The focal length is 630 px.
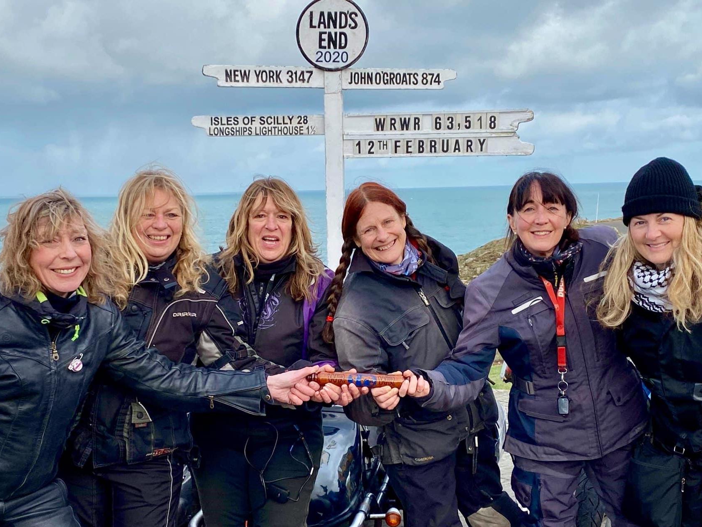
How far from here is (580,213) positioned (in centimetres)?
335

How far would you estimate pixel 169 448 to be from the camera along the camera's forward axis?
3.01 meters

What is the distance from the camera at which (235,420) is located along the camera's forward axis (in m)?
3.20

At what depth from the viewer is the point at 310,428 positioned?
3.28 metres

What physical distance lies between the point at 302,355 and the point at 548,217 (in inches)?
57.1

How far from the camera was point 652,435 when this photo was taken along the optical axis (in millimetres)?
3088

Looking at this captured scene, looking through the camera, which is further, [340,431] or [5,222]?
[340,431]

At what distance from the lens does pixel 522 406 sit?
10.5ft

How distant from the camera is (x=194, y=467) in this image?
3201 mm

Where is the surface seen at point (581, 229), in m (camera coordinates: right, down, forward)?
(1.27, -0.19, 3.47)

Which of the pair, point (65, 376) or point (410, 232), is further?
point (410, 232)

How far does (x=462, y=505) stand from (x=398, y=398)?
857 millimetres

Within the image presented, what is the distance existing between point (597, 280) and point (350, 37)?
11.4 feet

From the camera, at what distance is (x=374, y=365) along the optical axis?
320 cm

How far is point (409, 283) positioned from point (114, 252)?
1.48 m

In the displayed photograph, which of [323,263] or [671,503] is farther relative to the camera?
[323,263]

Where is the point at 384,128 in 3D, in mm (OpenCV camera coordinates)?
(308, -1235, 5764)

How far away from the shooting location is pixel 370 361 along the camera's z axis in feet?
10.5

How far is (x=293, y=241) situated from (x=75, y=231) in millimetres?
1118

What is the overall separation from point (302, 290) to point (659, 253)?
1728mm

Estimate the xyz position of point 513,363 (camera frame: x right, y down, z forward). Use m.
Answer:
(0.84, 0.52, 3.27)
